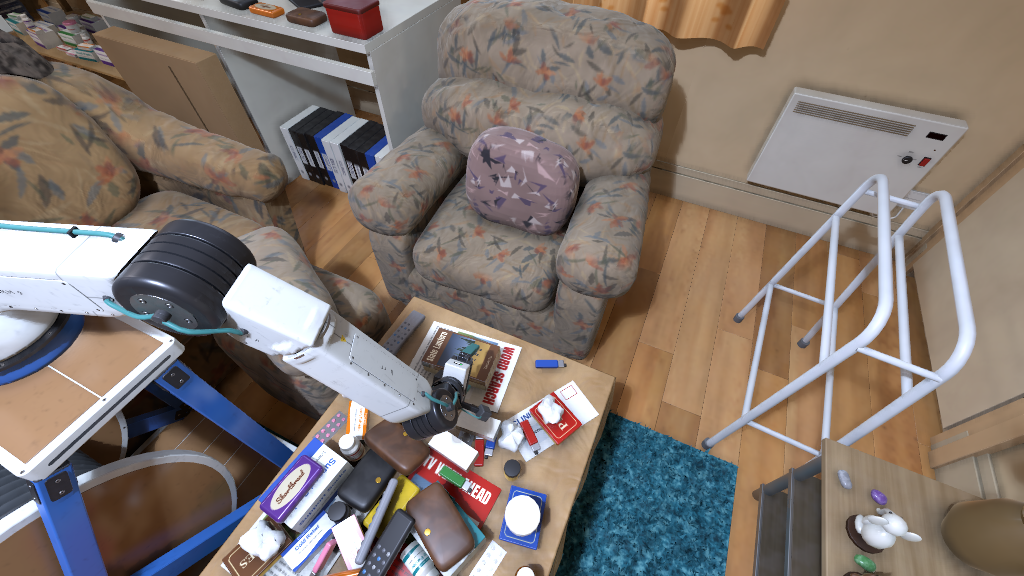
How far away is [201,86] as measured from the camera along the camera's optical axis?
1738 mm

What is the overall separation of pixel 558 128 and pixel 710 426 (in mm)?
1152

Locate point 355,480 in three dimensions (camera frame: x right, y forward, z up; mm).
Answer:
(-342, 916, -420)

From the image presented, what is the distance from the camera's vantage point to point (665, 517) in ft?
4.251

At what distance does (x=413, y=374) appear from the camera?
2.376 feet

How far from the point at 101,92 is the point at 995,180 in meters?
3.197

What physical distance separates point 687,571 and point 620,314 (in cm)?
90.8

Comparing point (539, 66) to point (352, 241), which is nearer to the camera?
point (539, 66)

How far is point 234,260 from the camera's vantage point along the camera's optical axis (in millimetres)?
513

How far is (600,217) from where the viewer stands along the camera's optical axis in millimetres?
1237

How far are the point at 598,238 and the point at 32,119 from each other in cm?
163.3

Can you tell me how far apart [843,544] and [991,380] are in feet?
3.029

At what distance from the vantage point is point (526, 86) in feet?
4.536

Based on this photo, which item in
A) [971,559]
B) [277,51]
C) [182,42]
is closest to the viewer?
[971,559]

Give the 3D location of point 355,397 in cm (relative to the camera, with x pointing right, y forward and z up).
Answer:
(-24.1, 64.7, -16.9)

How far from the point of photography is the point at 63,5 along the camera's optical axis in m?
3.198

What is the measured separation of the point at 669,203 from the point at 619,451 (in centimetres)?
137.8

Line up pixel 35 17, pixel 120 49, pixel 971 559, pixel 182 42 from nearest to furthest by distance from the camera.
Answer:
pixel 971 559
pixel 120 49
pixel 182 42
pixel 35 17

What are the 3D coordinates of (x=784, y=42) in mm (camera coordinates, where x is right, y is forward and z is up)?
(1040, 1602, 937)

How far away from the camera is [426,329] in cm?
121.2

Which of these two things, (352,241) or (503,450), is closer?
(503,450)

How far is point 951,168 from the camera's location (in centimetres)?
166.2

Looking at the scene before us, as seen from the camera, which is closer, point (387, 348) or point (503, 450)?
point (503, 450)
